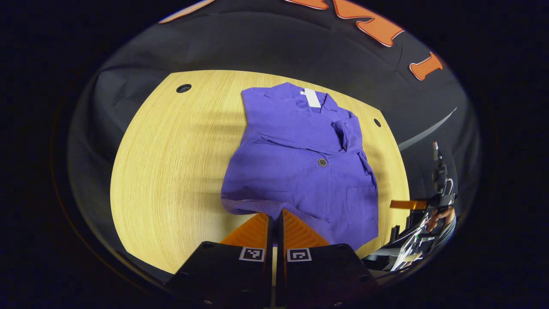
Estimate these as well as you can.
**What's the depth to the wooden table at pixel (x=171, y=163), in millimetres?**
The distance between the lens and the wooden table at pixel (x=171, y=163) is 252 mm.

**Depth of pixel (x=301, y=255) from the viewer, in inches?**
From the viewpoint of this photo, pixel (x=301, y=255) is 2.4 in away.

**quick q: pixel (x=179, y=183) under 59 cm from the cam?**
Yes

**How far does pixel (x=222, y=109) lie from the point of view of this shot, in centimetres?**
From the viewpoint of this photo, pixel (x=222, y=109) is 34.5 cm away.

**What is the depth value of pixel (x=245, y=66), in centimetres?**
Along the camera's viewing axis, pixel (x=245, y=66) is 40.7 cm out.

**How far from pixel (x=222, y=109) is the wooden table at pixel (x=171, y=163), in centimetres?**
Going straight from the wooden table at pixel (x=171, y=163) to pixel (x=222, y=109) covers 21.3 cm.

